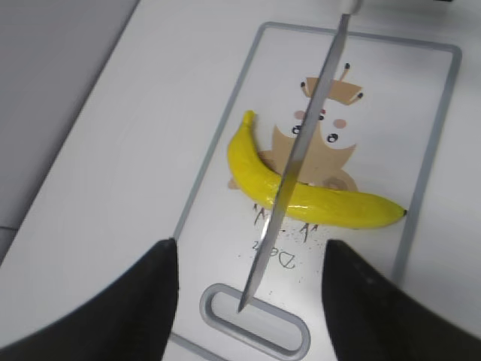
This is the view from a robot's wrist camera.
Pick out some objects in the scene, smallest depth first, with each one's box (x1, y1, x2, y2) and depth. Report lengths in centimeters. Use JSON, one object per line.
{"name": "yellow banana", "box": [228, 111, 406, 229], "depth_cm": 34.2}
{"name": "white cutting board", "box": [173, 26, 453, 360], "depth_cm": 37.6}

